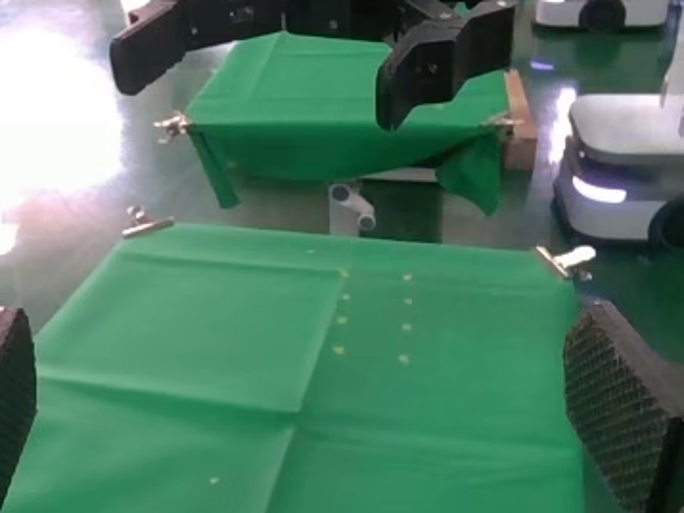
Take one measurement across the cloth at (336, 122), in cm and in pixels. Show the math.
Actual size ~ 51.0 cm
Endpoints: (190, 118), (498, 127)
Apparent size = sqrt((498 - 190)**2 + (127 - 118)**2) = 308 px
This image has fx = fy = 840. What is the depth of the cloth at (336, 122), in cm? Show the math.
Distance from the camera = focal length * actual size / apparent size = 840 * 51.0 / 308 = 139.1 cm
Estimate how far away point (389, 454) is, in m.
0.745
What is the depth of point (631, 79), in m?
3.179
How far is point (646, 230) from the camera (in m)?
2.001
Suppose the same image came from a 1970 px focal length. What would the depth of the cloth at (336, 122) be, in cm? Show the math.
Distance from the camera = focal length * actual size / apparent size = 1970 * 51.0 / 308 = 326.2 cm
